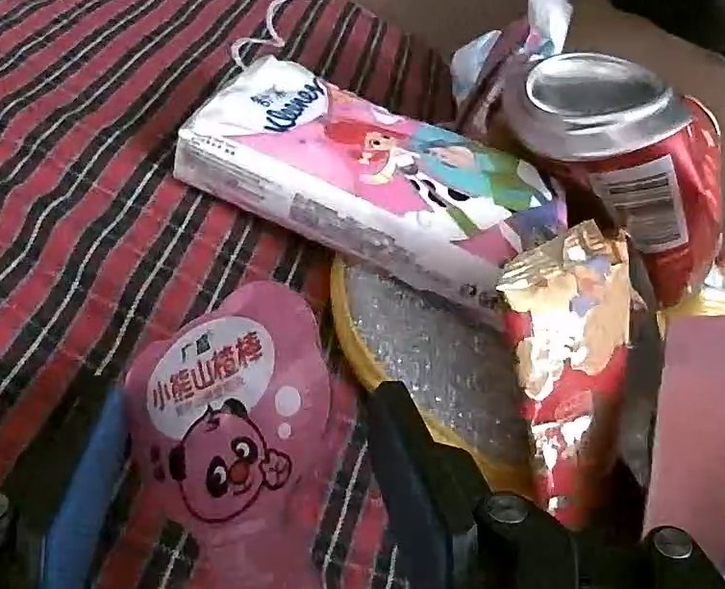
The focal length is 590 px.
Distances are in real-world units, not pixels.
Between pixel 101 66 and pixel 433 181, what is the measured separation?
4.65 inches

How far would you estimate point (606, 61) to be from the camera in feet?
0.572

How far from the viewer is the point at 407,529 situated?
9.3 cm

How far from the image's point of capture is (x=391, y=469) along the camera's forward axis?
0.344 feet

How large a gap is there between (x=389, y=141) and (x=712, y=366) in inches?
4.57

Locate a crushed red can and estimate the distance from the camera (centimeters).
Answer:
(628, 155), 14.8 centimeters

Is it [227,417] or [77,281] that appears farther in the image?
[77,281]

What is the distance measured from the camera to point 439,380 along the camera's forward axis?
0.151m

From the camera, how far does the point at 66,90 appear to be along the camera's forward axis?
0.162 metres

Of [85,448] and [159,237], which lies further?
[159,237]

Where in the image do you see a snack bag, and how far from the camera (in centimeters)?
[570, 367], 13.6 centimeters

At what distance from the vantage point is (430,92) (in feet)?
0.871

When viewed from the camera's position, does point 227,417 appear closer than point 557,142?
Yes

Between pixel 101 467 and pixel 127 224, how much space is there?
0.075 meters

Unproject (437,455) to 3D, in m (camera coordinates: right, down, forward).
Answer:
(0.013, 0.027, 0.098)

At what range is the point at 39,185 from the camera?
0.139 metres

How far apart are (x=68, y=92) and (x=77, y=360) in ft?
0.313

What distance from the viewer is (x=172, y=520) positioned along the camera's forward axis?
0.106m

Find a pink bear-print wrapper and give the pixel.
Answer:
(232, 453)

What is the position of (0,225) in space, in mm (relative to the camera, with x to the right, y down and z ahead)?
(-89, -16, 127)

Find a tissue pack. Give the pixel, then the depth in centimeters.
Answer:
(359,184), 15.1 centimeters
